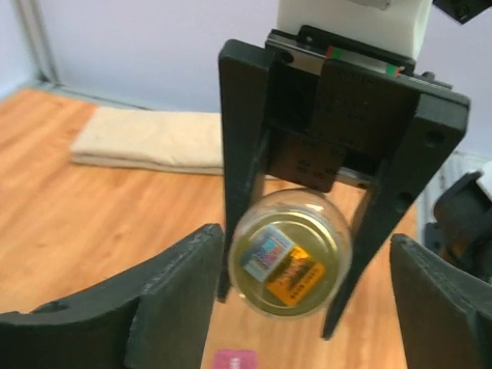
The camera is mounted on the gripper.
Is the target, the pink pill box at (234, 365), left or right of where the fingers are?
That's left.
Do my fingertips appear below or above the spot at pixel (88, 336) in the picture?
In the picture, the fingertips are above the spot at pixel (88, 336).
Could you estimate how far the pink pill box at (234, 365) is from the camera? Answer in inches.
Somewhere near 14.6 inches.
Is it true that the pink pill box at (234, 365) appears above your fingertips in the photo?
No.
